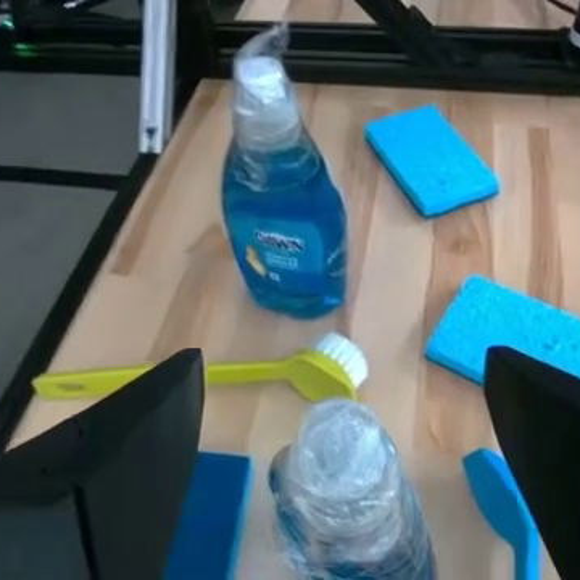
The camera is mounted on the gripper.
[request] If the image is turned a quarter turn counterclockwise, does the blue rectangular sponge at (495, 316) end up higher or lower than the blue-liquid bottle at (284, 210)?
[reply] higher
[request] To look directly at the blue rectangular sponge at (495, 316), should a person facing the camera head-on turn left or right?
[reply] left
